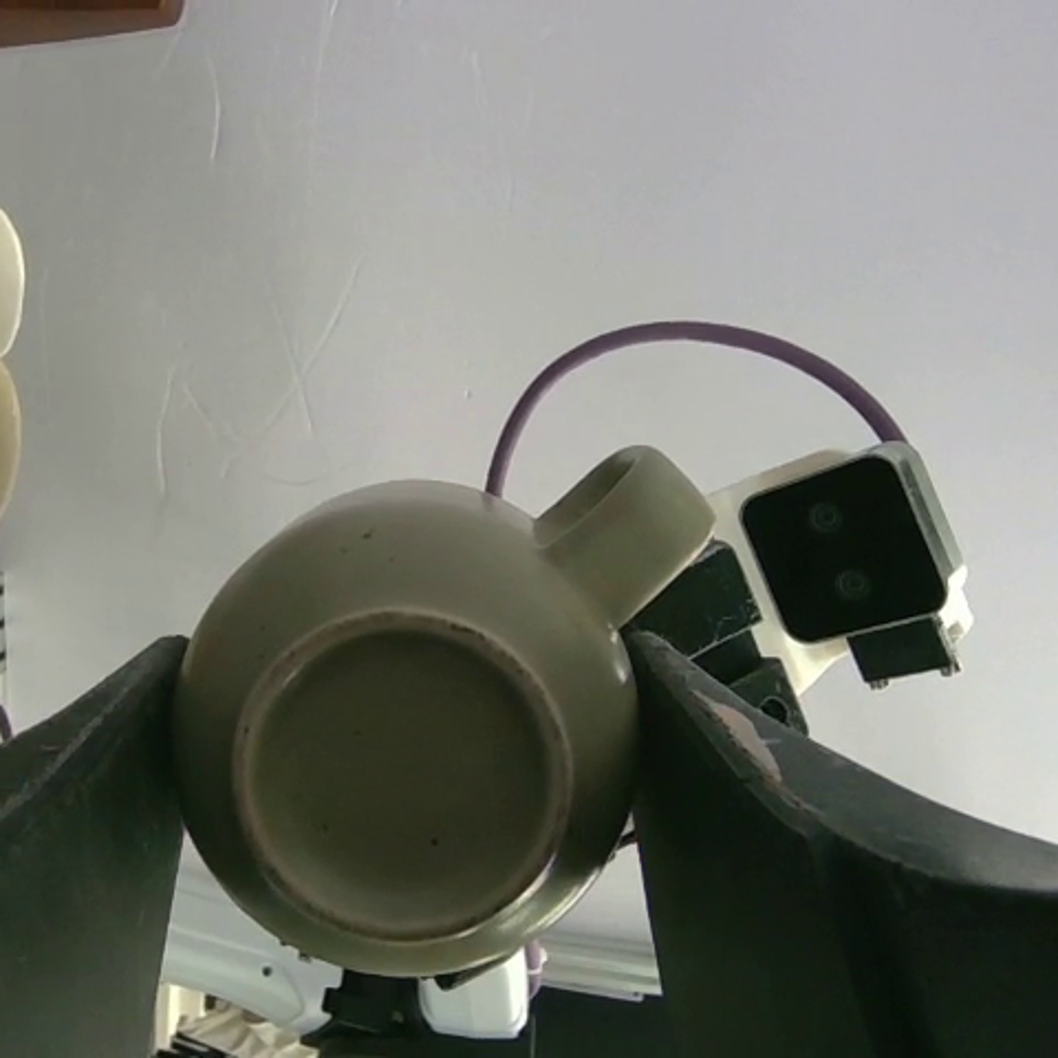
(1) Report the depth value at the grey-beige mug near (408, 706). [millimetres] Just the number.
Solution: 110
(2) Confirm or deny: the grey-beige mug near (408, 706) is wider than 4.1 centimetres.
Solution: yes
